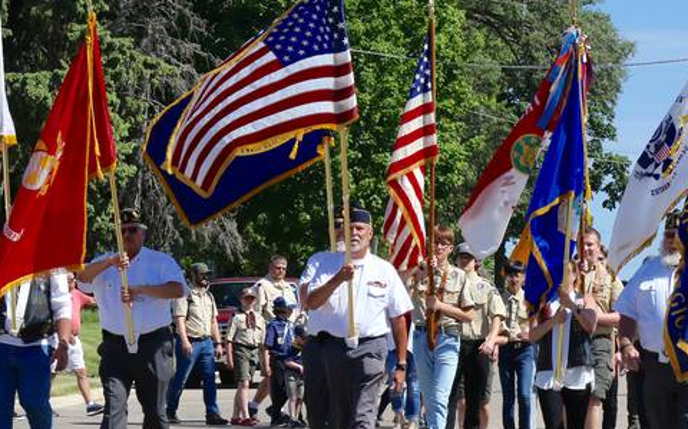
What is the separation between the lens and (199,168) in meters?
13.2

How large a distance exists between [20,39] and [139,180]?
18.7 feet

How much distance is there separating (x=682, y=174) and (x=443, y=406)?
9.05ft

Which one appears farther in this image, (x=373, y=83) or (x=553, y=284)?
(x=373, y=83)

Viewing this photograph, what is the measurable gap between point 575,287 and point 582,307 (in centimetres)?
154

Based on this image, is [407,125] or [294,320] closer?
[407,125]

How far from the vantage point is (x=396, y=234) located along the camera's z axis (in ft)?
61.8

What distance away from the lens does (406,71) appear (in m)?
48.2

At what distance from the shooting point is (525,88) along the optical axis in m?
63.5

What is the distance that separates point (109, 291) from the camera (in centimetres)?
1288

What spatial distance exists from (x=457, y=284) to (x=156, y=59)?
2684cm

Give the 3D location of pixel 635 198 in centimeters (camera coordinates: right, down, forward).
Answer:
(238, -13, 1442)

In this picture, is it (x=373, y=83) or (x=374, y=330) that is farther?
(x=373, y=83)

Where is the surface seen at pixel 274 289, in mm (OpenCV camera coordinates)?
(-840, 901, 21360)

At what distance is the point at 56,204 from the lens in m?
13.4

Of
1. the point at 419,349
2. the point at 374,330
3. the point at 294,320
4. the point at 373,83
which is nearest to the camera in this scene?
the point at 374,330

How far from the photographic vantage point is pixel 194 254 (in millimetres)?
49284

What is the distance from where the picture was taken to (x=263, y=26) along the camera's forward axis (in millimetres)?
48203

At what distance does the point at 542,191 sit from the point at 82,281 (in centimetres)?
377

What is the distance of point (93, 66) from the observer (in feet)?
44.9

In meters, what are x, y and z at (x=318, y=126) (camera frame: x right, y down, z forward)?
(-0.18, -0.64, 12.90)

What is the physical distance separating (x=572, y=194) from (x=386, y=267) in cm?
217

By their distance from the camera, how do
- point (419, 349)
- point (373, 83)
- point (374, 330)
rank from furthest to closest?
point (373, 83) > point (419, 349) > point (374, 330)
